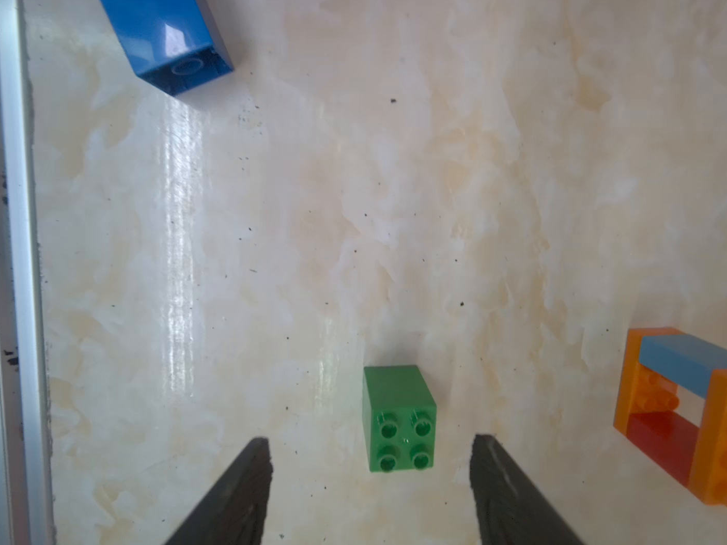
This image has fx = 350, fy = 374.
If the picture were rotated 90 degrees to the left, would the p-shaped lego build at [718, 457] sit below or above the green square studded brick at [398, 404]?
above
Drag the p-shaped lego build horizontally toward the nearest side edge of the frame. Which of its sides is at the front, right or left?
right
